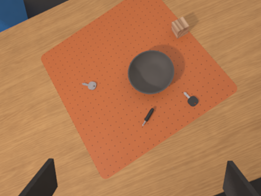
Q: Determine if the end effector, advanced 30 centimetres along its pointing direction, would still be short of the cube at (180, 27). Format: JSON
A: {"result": true}
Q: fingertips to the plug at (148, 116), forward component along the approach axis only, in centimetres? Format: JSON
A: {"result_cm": 30.9}
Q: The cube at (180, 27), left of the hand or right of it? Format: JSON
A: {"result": "right"}
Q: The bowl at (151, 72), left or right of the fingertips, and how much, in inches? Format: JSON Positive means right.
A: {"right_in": 1.0}
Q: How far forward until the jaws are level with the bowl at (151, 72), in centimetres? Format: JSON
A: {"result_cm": 37.0}
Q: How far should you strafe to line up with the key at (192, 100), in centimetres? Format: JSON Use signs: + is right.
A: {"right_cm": 12.2}
